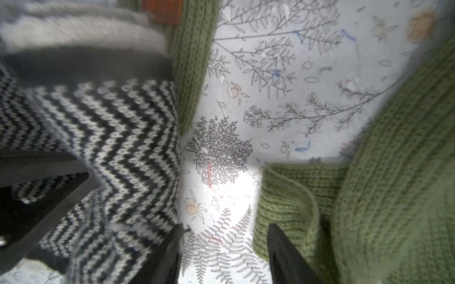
how far is the green knit scarf at (365, 217) off the gripper centerline, left or right?
Answer:
right 10.5 cm
How far is the orange label at (165, 9) laterally from where the fingertips are?
Answer:
left 4.9 cm
The black-and-white chevron scarf at (95, 81): offset from the fingertips, in the hand frame?
Answer:
left 6.2 cm; up 7.8 cm; forward 1.7 cm
Which direction along the image's vertical axis must the gripper shift to point at the orange label at (165, 9)?
Answer:
up
remaining fingertip advance to the orange label at (165, 9)?
Answer:
9.3 cm
